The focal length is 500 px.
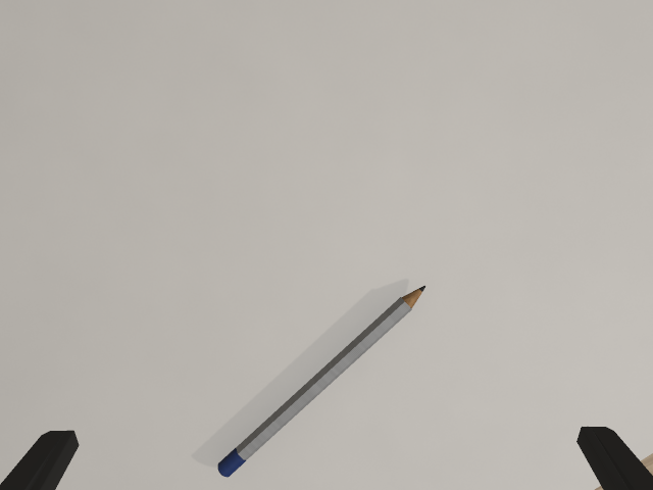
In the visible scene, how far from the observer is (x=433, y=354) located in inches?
8.64

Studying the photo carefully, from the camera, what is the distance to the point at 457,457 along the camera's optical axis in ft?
0.737

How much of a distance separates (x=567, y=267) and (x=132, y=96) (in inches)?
7.80

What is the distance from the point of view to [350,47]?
20.6 centimetres

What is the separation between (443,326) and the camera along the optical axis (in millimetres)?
218

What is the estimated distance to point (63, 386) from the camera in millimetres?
221

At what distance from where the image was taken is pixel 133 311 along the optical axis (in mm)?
217

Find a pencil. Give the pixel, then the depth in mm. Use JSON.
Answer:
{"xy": [318, 383], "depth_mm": 214}

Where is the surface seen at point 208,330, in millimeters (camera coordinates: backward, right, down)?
(-218, -51, 37)

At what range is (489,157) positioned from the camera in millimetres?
210

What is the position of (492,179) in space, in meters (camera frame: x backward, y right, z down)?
(-0.211, 0.070, -0.028)

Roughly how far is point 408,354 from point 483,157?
0.090 meters

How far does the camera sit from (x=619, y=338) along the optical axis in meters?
0.219

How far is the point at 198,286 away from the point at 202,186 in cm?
4.3

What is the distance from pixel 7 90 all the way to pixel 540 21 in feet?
0.726
